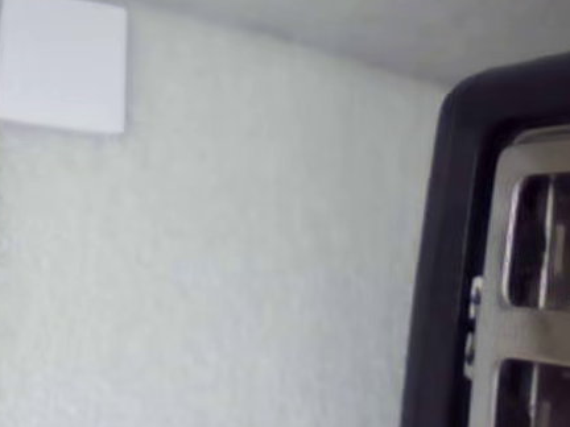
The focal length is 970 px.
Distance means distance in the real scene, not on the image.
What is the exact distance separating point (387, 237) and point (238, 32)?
0.156 meters

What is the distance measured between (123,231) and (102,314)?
4.6 centimetres

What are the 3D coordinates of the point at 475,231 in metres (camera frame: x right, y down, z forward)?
(0.086, 0.009, 0.435)

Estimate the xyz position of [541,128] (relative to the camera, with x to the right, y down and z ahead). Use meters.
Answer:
(0.115, -0.038, 0.423)

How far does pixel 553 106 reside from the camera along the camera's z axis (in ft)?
1.359

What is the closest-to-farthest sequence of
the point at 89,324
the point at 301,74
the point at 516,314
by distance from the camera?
1. the point at 516,314
2. the point at 89,324
3. the point at 301,74

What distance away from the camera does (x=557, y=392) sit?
1.354ft

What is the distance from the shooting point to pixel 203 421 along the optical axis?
0.499 meters

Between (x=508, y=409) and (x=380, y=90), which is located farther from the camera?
(x=380, y=90)

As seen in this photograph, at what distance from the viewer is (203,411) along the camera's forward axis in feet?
1.642

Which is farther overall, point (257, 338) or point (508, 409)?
point (257, 338)

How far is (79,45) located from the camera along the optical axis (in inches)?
21.52

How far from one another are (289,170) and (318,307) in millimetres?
84

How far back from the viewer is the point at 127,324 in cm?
50.2

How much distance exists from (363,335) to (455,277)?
13.3cm

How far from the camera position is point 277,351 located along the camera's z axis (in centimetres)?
53.1

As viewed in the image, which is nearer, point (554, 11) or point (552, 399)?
point (552, 399)

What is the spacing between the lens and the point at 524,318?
397 mm

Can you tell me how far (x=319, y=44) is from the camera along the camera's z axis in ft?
2.008

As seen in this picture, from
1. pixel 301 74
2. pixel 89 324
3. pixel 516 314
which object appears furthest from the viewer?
pixel 301 74

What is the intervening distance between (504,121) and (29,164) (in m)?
0.242

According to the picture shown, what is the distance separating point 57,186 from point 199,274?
0.085m

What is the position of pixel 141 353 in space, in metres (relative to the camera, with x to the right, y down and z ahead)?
(-0.070, 0.069, 0.498)
